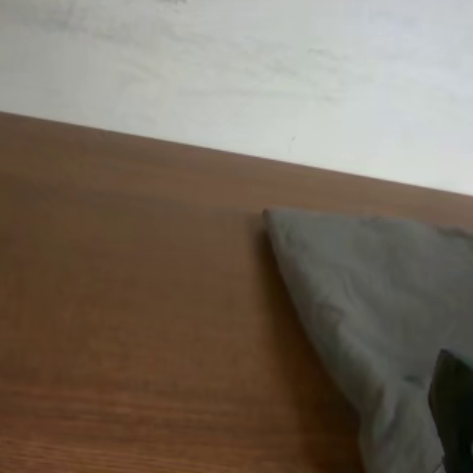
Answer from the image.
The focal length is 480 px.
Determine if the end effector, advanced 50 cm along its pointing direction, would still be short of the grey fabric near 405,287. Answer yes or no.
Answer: no
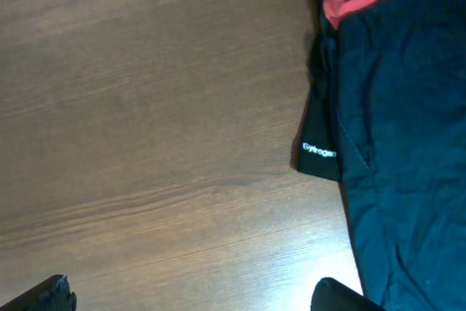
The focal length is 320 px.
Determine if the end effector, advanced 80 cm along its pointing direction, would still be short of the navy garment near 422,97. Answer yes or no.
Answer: no
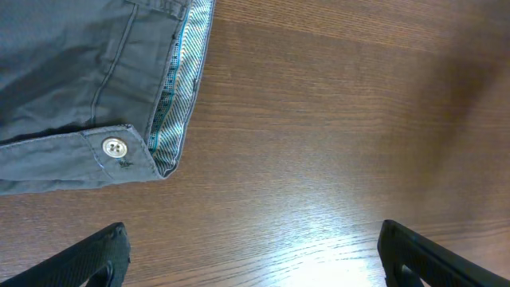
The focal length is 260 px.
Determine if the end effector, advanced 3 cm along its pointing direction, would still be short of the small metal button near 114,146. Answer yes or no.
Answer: yes
